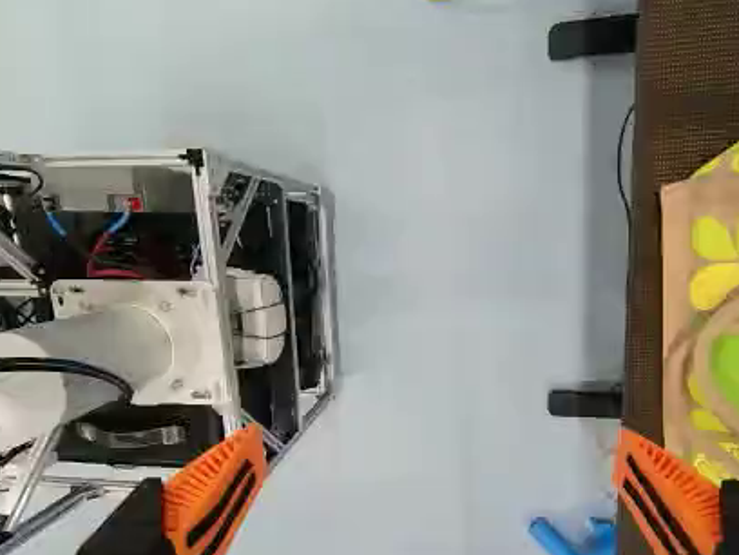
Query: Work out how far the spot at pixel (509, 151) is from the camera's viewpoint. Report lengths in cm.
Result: About 106.9 cm.
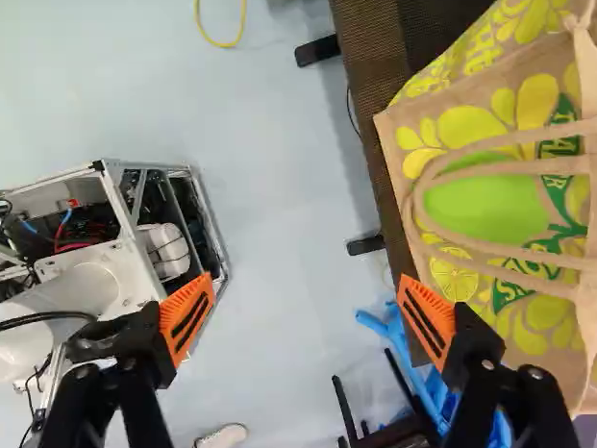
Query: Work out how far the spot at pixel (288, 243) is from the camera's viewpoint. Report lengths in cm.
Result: About 111.9 cm.
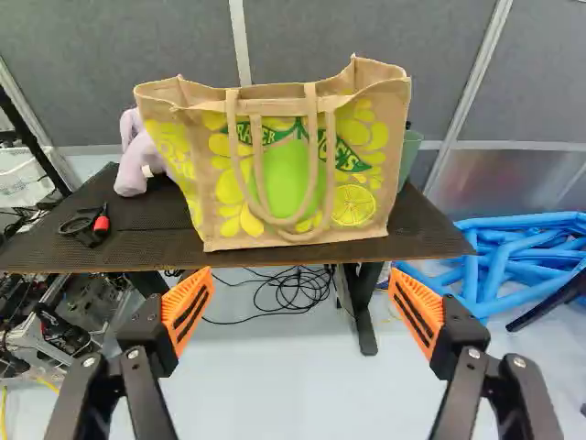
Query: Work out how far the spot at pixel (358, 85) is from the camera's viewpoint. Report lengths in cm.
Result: About 42.4 cm.
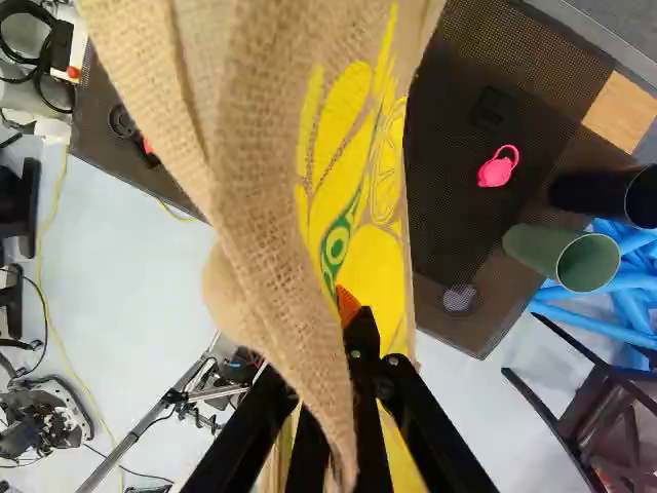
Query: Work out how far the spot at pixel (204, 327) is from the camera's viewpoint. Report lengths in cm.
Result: About 138.8 cm.
